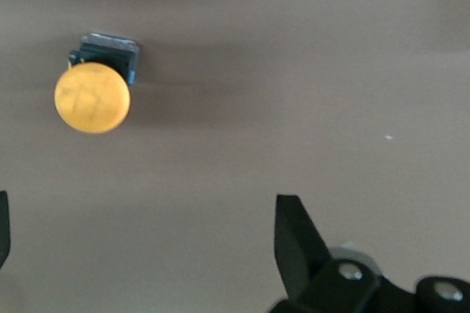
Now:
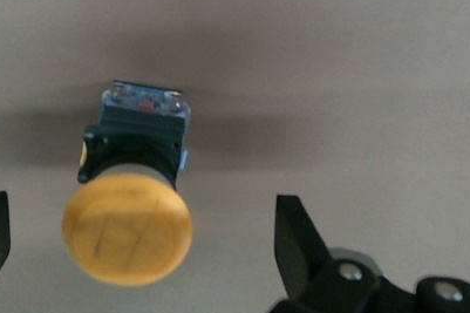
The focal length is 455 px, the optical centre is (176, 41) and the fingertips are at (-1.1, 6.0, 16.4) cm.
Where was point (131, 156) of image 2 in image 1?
[98, 62]
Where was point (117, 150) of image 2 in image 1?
[89, 61]
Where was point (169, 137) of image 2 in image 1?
[123, 59]
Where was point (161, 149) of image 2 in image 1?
[117, 64]
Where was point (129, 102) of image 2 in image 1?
[99, 42]
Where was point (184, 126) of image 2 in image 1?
[134, 55]
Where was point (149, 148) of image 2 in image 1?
[109, 62]
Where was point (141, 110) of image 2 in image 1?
[107, 46]
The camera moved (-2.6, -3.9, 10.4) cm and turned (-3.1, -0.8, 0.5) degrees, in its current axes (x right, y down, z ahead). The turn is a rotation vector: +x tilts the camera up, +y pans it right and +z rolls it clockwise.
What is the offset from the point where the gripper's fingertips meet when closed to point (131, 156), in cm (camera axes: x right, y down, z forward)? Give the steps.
Match in image 1: (98, 62)
Lens distortion: small
Corrected for the turn = (98, 62) rotated by (3.1, 0.8, -0.5) degrees = (105, 38)
Disparity in y = 38 − 156 = -118 px
Pixels from centre = 38 − 41 = -3 px
Depth = (focal length × move down − pixels from centre × move ahead) / disparity = (455 × (-3.9) − (-3) × 10.4) / (-118) = (-1774.5 − (-31.2)) / (-118) = -1743.3 / (-118) = 14.8 cm
Right of the camera = (x − centre x) × depth / focal length = (131 − 176) × 14.8 / 455 = -1.5 cm
Down from the camera = (y − centre y) × depth / focal length = (156 − 41) × 14.8 / 455 = 3.7 cm
From the fingertips = (right, down, depth) − fingertips = (-1.5, 3.7, 14.8) − (-1.1, 6.0, 16.4) = (-0.4, -2.3, -1.6) cm
Between the fingers? no
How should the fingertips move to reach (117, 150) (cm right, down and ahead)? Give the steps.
Match in image 1: (89, 61)
Lens distortion: small
Corrected for the turn = (89, 61) rotated by (3.1, 0.8, -0.5) degrees = (96, 37)
Disparity in y = 37 − 150 = -113 px
Pixels from centre = 37 − 41 = -4 px
Depth = (focal length × move down − pixels from centre × move ahead) / disparity = (455 × (-3.9) − (-4) × 10.4) / (-113) = (-1774.5 − (-41.6)) / (-113) = -1732.9 / (-113) = 15.3 cm
Right of the camera = (x − centre x) × depth / focal length = (117 − 176) × 15.3 / 455 = -2.0 cm
Down from the camera = (y − centre y) × depth / focal length = (150 − 41) × 15.3 / 455 = 3.7 cm
From the fingertips = (right, down, depth) − fingertips = (-2.0, 3.7, 15.3) − (-1.1, 6.0, 16.4) = (-0.9, -2.3, -1.1) cm
Between the fingers? no
